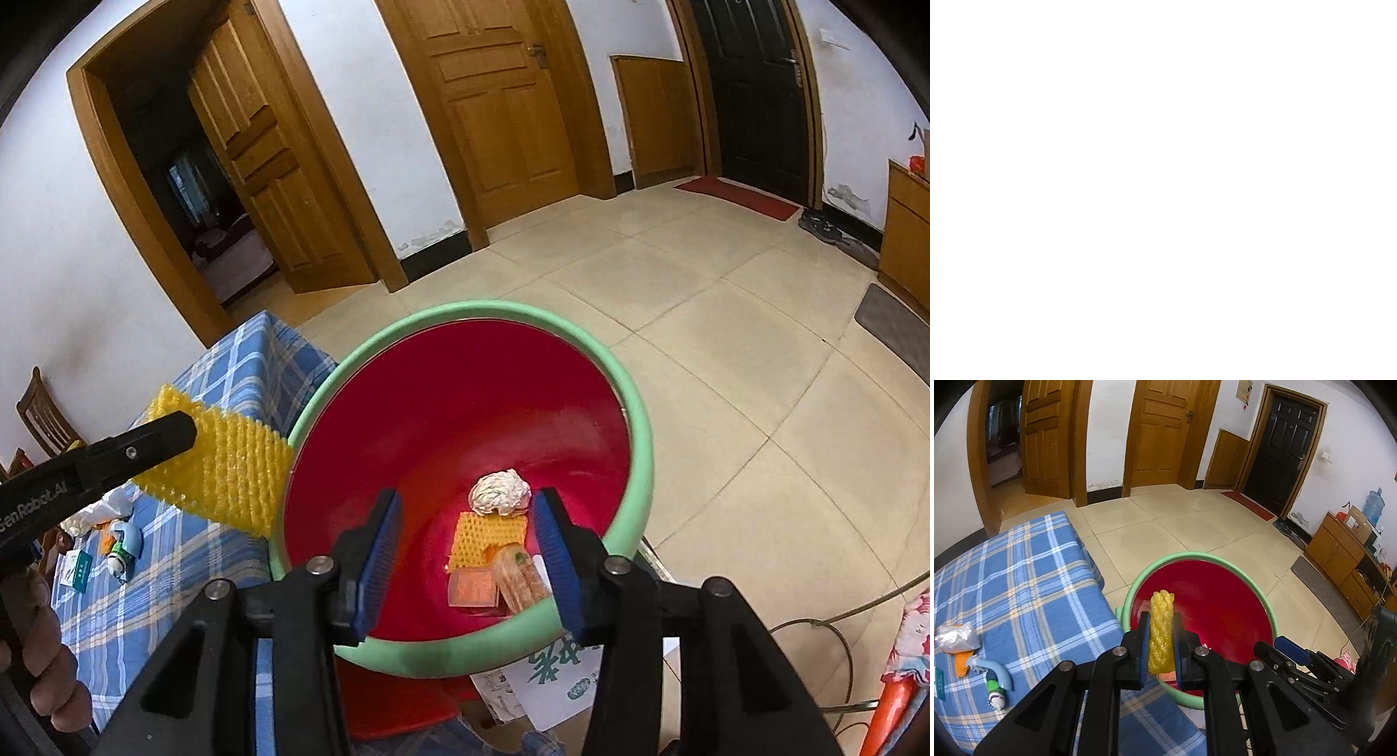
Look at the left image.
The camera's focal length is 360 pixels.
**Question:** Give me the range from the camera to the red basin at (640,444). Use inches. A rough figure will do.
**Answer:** 6 in from the camera.

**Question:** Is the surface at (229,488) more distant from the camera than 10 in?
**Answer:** No

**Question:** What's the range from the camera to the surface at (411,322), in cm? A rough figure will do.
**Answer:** 28 cm.

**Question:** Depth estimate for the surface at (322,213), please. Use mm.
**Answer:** Its depth is about 1605 mm.

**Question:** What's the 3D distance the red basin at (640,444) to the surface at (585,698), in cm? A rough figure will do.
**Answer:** I get 29 cm.

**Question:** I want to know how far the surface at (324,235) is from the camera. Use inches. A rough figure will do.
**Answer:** Close to 68 in.

